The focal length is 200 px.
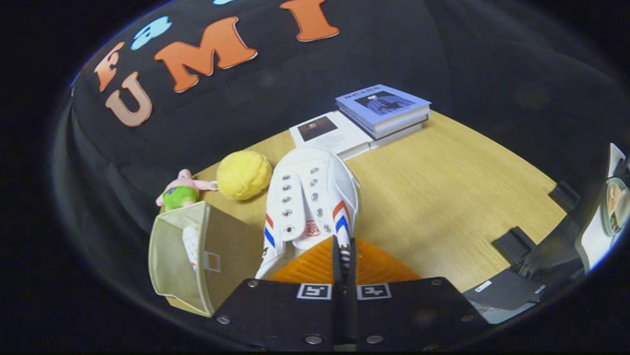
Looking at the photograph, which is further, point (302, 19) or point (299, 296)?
point (302, 19)

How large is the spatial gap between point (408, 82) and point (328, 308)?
41.22 inches

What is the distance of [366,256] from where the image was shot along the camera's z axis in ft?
0.347

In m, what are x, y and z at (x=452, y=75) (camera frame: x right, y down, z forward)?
(0.698, -0.619, 0.762)

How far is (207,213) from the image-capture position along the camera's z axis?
29.3cm

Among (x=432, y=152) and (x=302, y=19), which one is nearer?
(x=432, y=152)

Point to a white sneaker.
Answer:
(310, 198)

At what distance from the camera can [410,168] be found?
1.274 feet

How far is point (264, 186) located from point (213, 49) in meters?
0.641

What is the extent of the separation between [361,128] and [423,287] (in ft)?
1.628

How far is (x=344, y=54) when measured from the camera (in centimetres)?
68.1

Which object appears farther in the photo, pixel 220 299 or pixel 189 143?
pixel 189 143

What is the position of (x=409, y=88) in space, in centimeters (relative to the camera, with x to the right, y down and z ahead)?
(44.9, -50.2, 83.8)

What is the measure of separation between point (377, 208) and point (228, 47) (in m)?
0.801

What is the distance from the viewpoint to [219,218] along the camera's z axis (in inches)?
12.38

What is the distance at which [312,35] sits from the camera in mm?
604

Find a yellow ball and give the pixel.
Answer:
[243, 175]

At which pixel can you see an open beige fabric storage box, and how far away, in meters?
[187, 257], 0.367 meters

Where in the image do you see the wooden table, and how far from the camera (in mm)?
[440,198], 311 mm

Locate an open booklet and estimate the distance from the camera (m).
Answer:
(328, 131), 0.580 m

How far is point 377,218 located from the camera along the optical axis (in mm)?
342

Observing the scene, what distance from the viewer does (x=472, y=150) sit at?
13.66 inches
